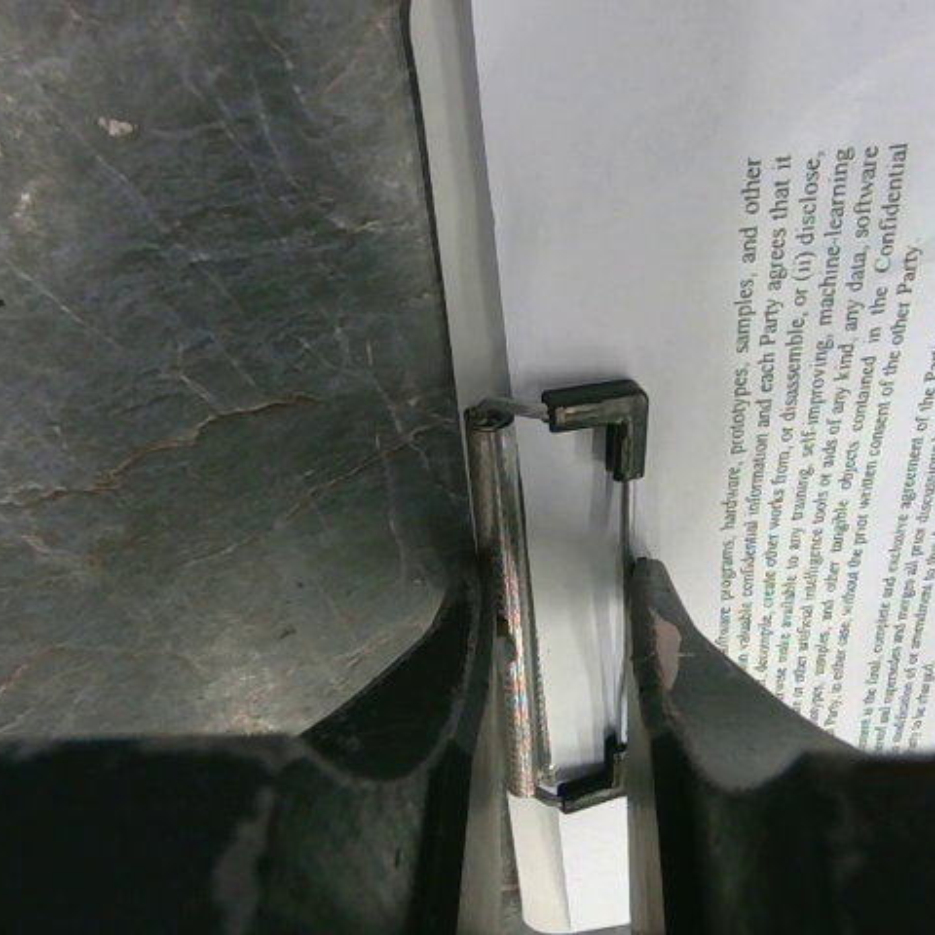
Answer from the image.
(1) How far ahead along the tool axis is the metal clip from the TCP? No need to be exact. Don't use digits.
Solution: One centimetre.
